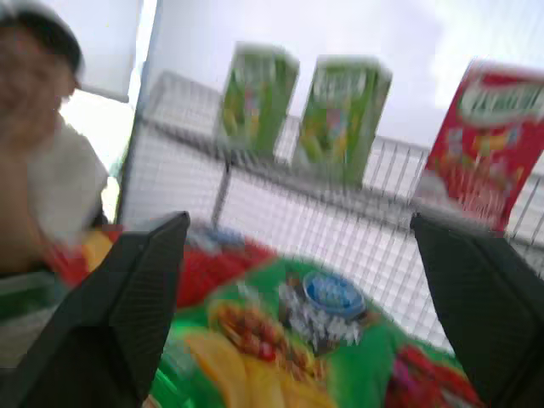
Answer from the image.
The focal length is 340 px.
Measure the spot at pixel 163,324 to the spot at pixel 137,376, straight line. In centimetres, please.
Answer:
approx. 1.3 centimetres
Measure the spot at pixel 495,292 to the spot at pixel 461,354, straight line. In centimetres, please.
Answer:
approx. 2.1 centimetres
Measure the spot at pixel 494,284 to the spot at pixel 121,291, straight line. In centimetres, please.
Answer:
approx. 7.2 centimetres
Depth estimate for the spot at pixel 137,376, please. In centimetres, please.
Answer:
approx. 6.7 centimetres
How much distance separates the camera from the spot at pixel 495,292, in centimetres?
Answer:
approx. 6.6 centimetres
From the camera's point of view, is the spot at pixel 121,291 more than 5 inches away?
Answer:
no
